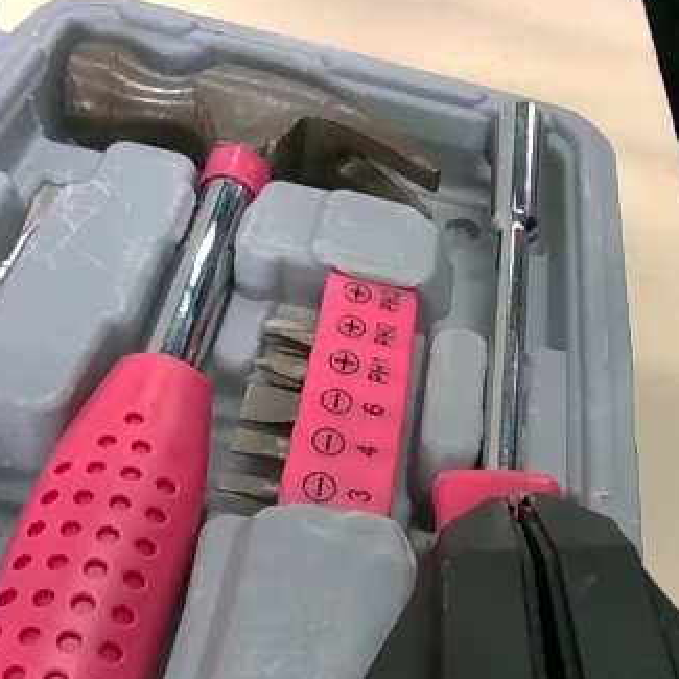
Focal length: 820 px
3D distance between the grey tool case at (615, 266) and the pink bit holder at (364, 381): 2 in
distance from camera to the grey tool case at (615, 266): 6 in
